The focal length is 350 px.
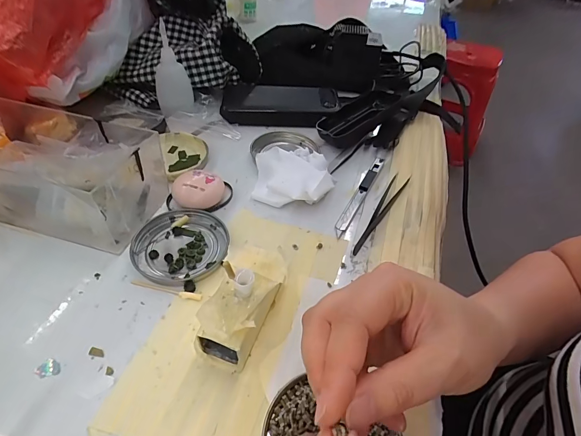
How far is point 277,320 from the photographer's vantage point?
0.258 meters

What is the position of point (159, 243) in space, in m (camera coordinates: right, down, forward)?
(-0.115, 0.023, 0.303)

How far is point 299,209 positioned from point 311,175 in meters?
0.037

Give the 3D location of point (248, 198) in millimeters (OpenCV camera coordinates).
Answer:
(-43, -20, 350)

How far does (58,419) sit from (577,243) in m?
0.431

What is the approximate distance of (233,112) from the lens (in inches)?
17.13

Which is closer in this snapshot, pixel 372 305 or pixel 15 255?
pixel 372 305

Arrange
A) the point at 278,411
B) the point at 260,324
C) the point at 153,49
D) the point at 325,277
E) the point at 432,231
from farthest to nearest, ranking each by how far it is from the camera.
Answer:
the point at 153,49 > the point at 432,231 > the point at 325,277 > the point at 260,324 > the point at 278,411

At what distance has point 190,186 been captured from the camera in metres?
0.324

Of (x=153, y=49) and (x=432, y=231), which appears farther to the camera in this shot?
(x=153, y=49)

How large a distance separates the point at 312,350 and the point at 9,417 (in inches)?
7.31

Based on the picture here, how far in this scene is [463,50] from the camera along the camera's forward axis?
1.628 meters

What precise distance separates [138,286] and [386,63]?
0.507 m

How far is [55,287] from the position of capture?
0.269 metres

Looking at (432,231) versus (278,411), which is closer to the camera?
(278,411)

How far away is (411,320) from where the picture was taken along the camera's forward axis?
0.177 meters

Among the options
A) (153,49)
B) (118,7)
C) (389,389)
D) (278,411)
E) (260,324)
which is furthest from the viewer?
(153,49)

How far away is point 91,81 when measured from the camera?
396mm

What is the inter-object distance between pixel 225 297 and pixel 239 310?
16 millimetres

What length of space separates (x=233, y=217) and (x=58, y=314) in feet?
0.518

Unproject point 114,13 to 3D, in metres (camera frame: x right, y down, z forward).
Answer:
(-0.206, -0.239, 0.403)

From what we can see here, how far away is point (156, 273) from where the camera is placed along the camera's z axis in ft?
0.922

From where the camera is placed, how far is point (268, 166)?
37.0 centimetres
